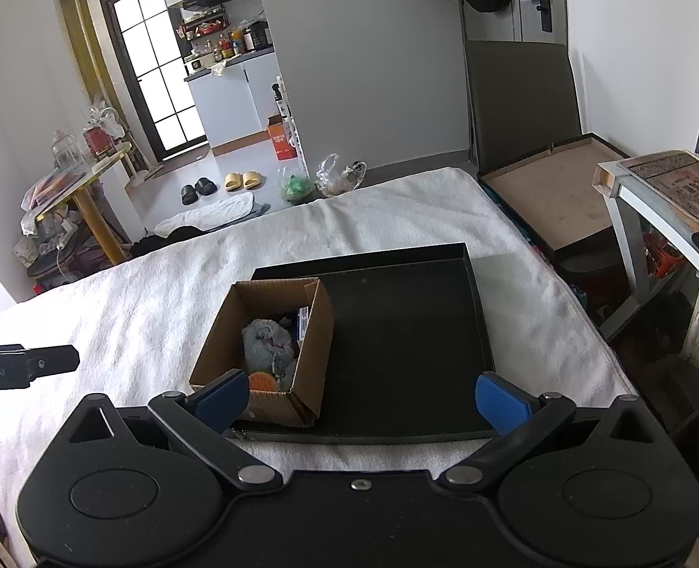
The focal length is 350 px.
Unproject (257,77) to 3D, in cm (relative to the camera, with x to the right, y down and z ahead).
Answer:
(-69.0, -152.3, 223.0)

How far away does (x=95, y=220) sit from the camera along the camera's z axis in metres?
1.097

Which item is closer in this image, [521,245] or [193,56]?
[521,245]

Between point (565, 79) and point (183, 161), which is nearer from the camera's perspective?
point (565, 79)

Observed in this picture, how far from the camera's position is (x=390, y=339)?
50.0 centimetres

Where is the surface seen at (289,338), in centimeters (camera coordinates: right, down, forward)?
(-8.3, 7.5, 47.5)

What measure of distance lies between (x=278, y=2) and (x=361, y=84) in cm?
54.7

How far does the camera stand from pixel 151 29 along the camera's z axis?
2078mm

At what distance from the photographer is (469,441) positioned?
14.39 inches

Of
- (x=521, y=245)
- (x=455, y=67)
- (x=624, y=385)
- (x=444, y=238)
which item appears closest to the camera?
(x=624, y=385)

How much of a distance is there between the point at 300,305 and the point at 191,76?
2.527 metres

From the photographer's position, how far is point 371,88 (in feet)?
4.728

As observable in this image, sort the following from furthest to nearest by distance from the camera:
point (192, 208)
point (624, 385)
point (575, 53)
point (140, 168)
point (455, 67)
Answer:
1. point (140, 168)
2. point (192, 208)
3. point (455, 67)
4. point (575, 53)
5. point (624, 385)

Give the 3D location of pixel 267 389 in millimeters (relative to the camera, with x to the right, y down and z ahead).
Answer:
(-105, 134, 428)

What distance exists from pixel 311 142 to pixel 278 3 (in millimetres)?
697

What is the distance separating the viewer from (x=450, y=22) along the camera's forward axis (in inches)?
49.23

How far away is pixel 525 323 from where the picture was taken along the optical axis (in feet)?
1.502

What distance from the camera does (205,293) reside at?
68.2 centimetres

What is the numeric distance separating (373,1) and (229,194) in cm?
134.6

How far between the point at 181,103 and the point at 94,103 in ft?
2.849

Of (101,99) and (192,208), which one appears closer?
(192,208)

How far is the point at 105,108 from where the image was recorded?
2289 millimetres

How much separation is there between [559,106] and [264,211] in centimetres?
141.5
